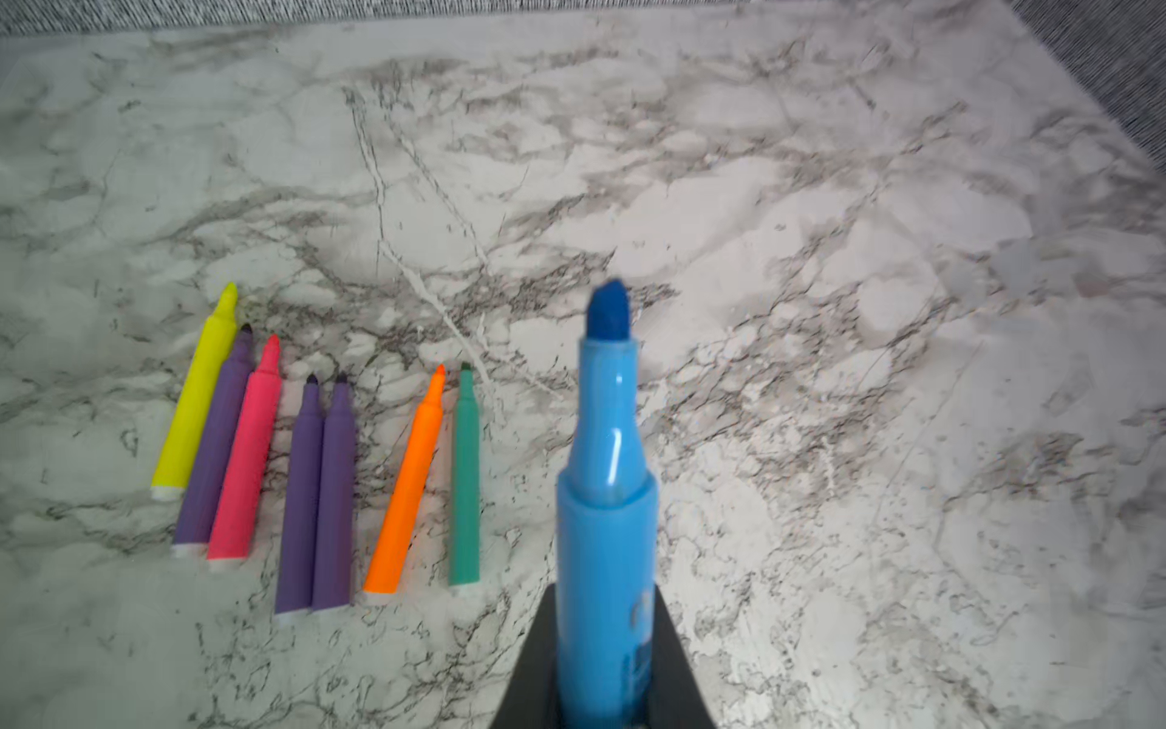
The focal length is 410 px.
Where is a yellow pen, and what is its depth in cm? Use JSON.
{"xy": [176, 462], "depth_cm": 21.2}
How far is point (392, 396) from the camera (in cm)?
25.0
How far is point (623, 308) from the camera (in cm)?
5.5
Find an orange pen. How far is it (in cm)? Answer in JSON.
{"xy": [386, 565], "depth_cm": 20.6}
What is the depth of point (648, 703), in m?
0.06
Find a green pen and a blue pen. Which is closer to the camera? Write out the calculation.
Green pen: pixel (463, 533), depth ≈ 21.6 cm
Blue pen: pixel (609, 492), depth ≈ 5.6 cm
Depths: 5.6 < 21.6
Closer: blue pen
